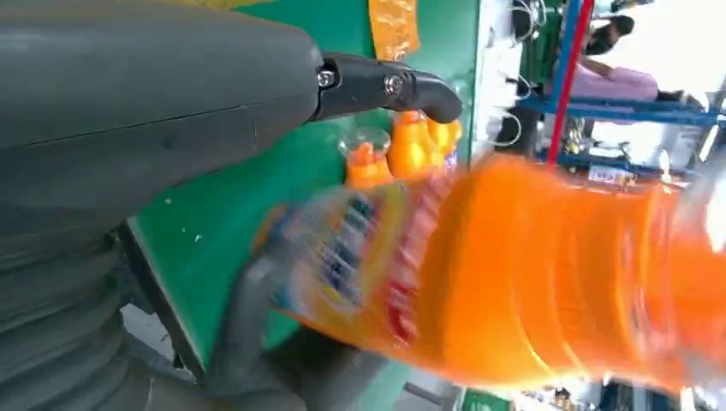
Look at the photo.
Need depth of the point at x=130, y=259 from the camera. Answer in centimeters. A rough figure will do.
Depth: 27cm.
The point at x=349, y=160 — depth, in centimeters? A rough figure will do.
It's roughly 43cm from the lens.
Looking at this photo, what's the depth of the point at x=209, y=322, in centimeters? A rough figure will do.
33cm.
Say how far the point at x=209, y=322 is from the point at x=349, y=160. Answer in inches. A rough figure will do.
Roughly 9in in a straight line.
